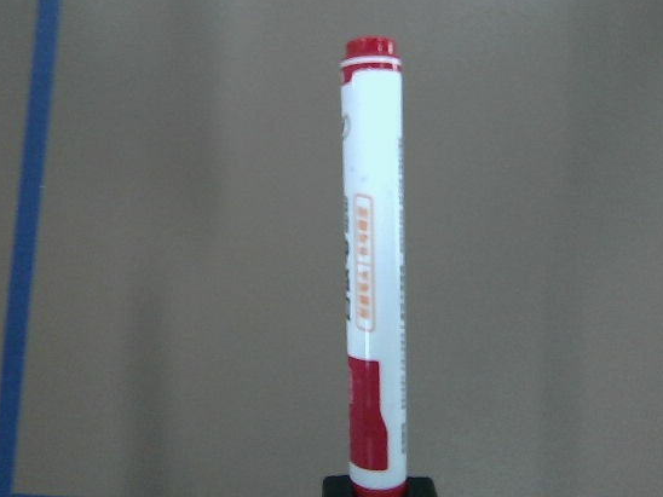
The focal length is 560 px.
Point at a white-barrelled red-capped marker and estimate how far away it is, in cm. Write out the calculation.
Location: (370, 91)
Edges: (346, 267), (402, 266)
Apparent size = sqrt((402 - 346)**2 + (267 - 266)**2) = 56 px
Real size ~ 1.3 cm
Distance from the camera = focal length * real size / apparent size = 560 * 1.3 / 56 = 13.0 cm
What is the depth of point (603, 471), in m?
0.30
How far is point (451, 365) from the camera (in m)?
0.29
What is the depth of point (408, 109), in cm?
28.8
